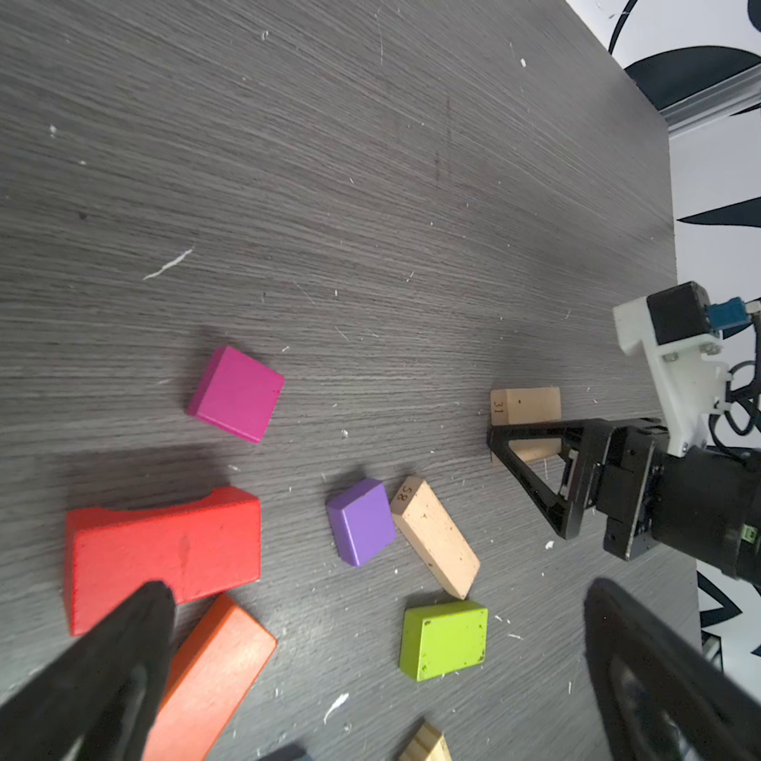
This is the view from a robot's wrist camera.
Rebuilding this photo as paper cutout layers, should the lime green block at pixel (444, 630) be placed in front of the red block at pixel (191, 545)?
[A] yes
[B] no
B
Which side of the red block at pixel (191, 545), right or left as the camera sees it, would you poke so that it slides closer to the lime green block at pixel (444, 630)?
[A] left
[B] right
A
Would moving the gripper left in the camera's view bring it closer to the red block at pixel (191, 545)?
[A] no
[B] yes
B
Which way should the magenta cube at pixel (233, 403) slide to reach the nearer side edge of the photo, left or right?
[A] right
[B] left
B
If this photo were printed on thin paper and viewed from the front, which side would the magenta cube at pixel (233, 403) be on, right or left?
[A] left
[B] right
A
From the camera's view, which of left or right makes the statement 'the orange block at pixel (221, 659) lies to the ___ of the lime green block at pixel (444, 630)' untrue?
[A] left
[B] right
B
